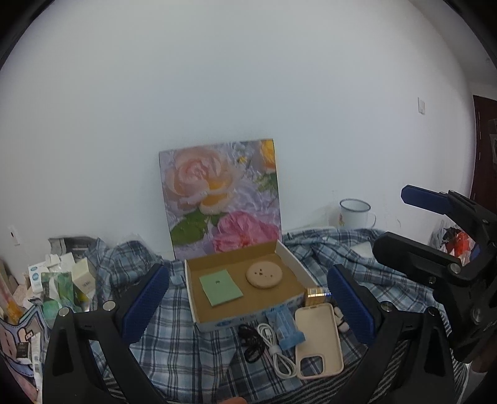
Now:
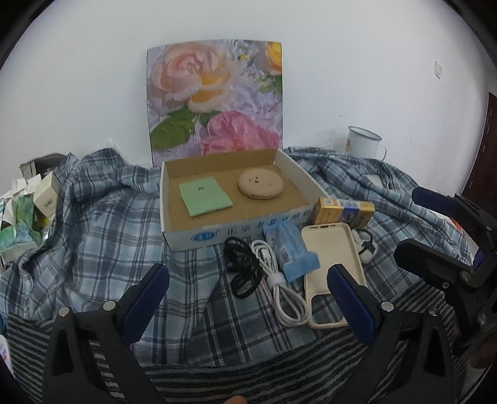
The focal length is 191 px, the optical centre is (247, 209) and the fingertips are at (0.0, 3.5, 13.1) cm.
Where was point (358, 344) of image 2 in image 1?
[334, 387]
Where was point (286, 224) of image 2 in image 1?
[282, 311]
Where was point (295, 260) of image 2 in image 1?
[287, 338]
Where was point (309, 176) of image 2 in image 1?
[302, 266]
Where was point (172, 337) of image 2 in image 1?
[206, 387]
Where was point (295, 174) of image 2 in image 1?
[292, 263]
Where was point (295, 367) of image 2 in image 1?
[287, 402]
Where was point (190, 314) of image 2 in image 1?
[217, 373]
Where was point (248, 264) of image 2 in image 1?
[255, 342]
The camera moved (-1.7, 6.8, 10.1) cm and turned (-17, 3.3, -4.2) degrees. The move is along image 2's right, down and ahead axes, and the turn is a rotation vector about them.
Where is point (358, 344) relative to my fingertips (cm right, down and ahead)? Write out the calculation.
Match in image 1: (334, 387)
Lens distortion: noticeable, but triangulation still works here
With the camera's turn undone = (334, 387) rotated by (17, -3.3, 4.2) degrees = (298, 304)
Shift in x = 298 - 358 = -60 px
Pixels from centre = 298 - 247 = 51 px
Depth = (focal length × move right - pixels from centre × move ahead) / shift = (191 × (-1.7) - 51 × 10.1) / (-60) = (-324.7 - 515.1) / (-60) = -839.8 / (-60) = 14.0 cm
Right of the camera ≈ 12.0 cm
Down from the camera ≈ 14.6 cm
From the fingertips = (right, down, depth) - fingertips = (12.0, 14.6, 14.0) - (0.0, 3.5, 13.1) = (12.0, 11.1, 0.9) cm
Between the fingers? no
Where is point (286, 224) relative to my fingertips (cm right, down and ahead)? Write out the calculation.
Match in image 1: (282, 311)
Lens distortion: too large to triangulate
Depth by eye ≈ 23.6 cm
Right of the camera = (x - centre x) × depth / focal length = (286 - 247) × 23.6 / 191 = 4.8 cm
Down from the camera = (y - centre y) × depth / focal length = (224 - 209) × 23.6 / 191 = 1.9 cm
From the fingertips = (right, down, depth) - fingertips = (4.8, 1.9, 23.6) - (0.0, 3.5, 13.1) = (4.8, -1.6, 10.5) cm
Between the fingers? no
